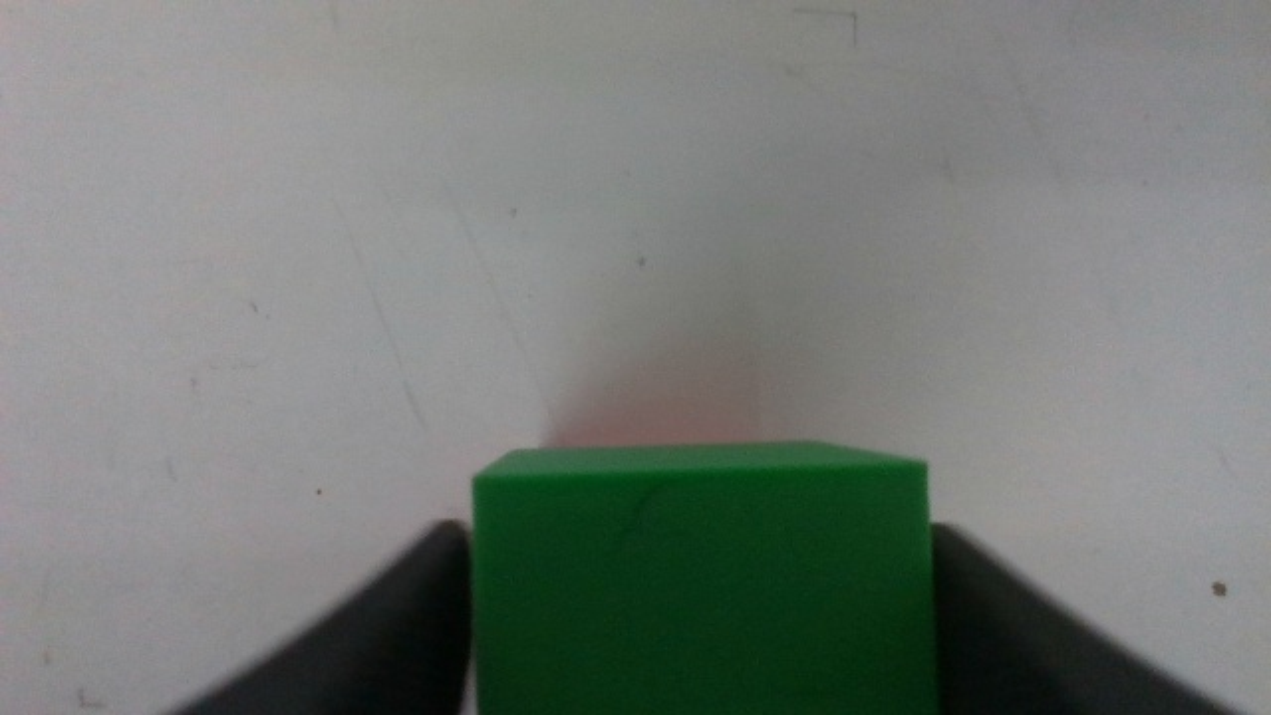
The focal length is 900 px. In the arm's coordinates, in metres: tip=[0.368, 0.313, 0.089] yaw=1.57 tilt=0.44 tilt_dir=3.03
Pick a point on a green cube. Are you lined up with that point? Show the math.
Green cube: at (700, 578)
Spot straight below the gripper: (686, 595)
Gap right in the image ≈ -0.001 m
Gap up in the image ≈ 0.005 m
Image right, in the arm's axes = (cos(yaw), sin(yaw)) = (cos(1.57), sin(1.57)) = (0.001, 1.000)
Image up, in the arm's axes = (-sin(yaw), cos(yaw)) = (-1.000, 0.001)
Move = gap right × image right + gap up × image up = -0.001 × (0.001, 1.000) + 0.005 × (-1.000, 0.001) = (-0.005, -0.001) m
Target = tip + move = (0.368, 0.313) + (-0.005, -0.001) = (0.363, 0.312) m
Distance to move = √((-0.005)² + (-0.001)²) = 0.005 m
Lined up (within 0.02 m)? 0.005 < 0.02, so yes
